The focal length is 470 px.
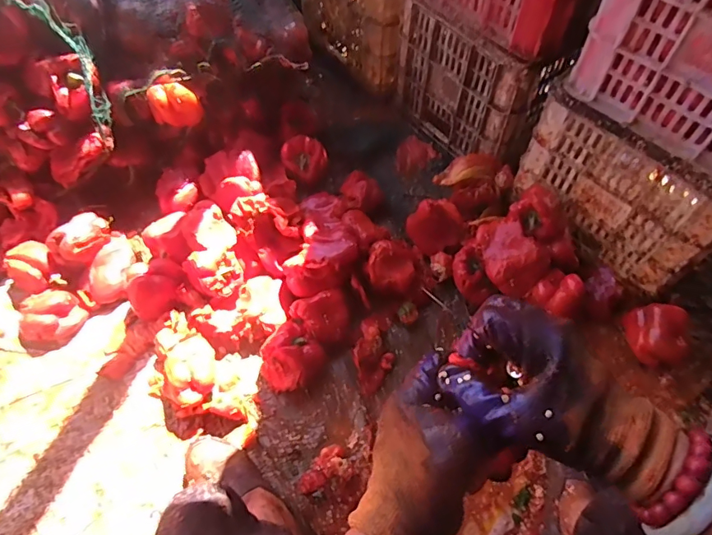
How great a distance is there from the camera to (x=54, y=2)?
31.16 inches

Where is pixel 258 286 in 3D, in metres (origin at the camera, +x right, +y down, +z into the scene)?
(-0.178, 0.035, 0.852)

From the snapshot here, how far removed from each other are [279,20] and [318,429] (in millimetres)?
781

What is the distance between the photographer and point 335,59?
1.178 meters

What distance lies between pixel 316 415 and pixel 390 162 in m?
0.564

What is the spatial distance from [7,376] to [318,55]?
37.94 inches

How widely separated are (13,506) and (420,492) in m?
0.726

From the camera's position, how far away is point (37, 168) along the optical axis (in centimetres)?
86.5

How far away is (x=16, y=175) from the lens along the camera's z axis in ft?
2.815

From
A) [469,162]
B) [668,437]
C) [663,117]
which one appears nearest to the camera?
[668,437]

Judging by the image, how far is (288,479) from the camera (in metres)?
0.725

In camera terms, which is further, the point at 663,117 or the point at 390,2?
the point at 390,2

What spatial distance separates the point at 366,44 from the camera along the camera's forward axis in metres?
1.047

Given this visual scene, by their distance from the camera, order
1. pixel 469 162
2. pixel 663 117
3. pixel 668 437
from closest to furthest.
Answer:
1. pixel 668 437
2. pixel 663 117
3. pixel 469 162

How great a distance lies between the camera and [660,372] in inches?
31.95

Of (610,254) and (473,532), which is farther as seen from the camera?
(610,254)

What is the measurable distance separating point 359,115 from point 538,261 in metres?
0.539

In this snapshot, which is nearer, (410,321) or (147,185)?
(410,321)

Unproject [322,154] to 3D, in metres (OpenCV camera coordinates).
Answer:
(-0.072, -0.244, 1.010)

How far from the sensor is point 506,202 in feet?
3.124

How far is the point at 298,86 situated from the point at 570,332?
100.8 cm

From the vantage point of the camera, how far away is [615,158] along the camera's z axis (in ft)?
2.416

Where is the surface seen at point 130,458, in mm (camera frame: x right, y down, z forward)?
(-355, 299, 735)
